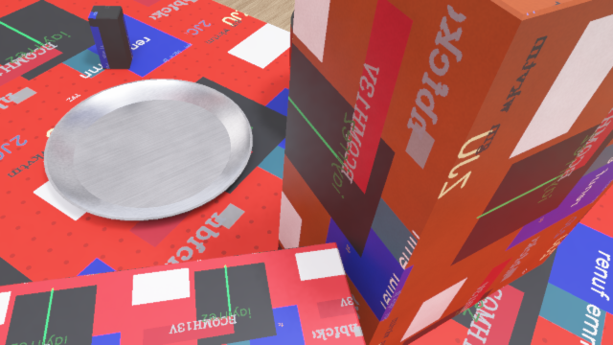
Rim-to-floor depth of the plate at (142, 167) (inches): 0.3 inches
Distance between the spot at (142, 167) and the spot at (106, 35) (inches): 5.2 inches
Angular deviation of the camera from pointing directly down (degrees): 42°
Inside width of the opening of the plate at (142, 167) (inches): 5.7 inches
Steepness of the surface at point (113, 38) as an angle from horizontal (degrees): 90°
